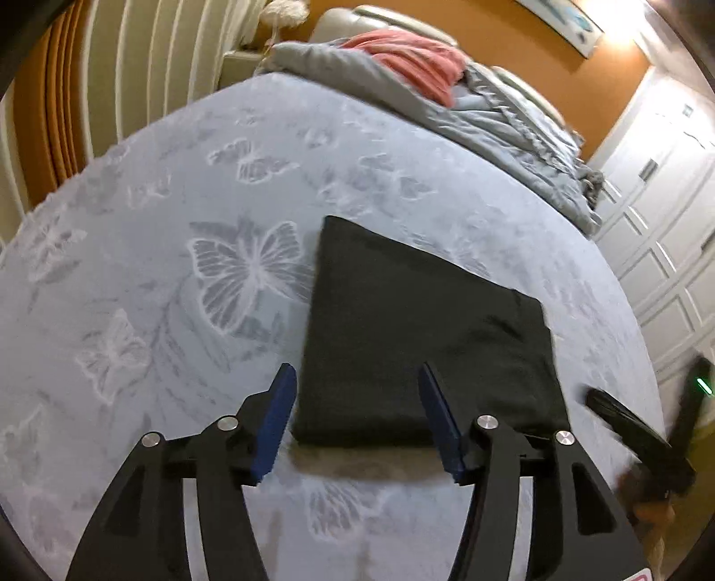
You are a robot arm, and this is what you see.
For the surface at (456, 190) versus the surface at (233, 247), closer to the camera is the surface at (233, 247).
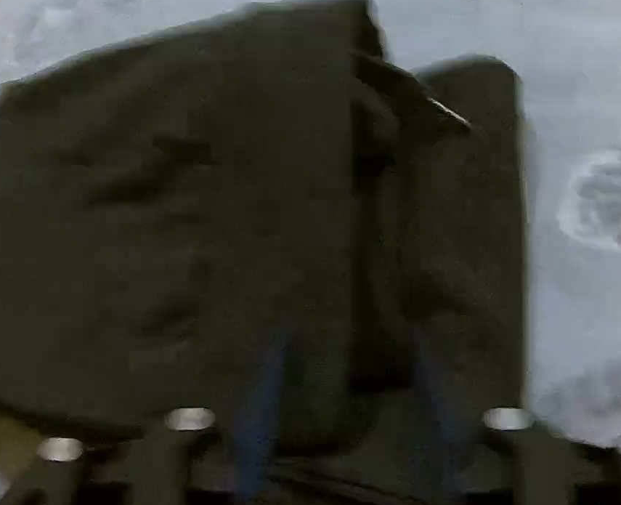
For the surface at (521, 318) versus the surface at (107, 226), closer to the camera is the surface at (521, 318).
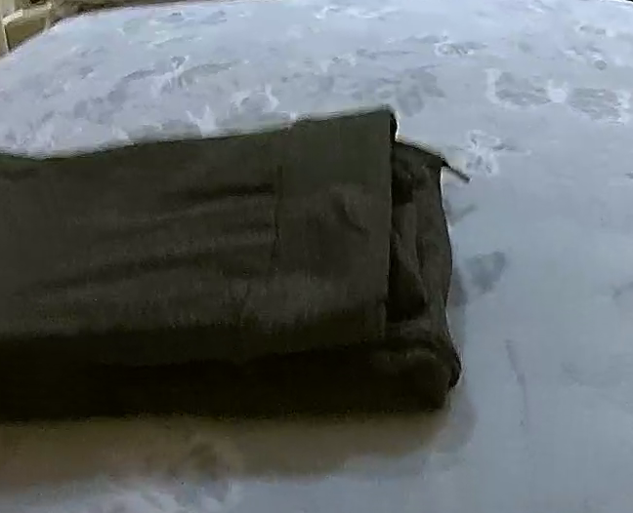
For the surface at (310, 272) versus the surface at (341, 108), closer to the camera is the surface at (310, 272).
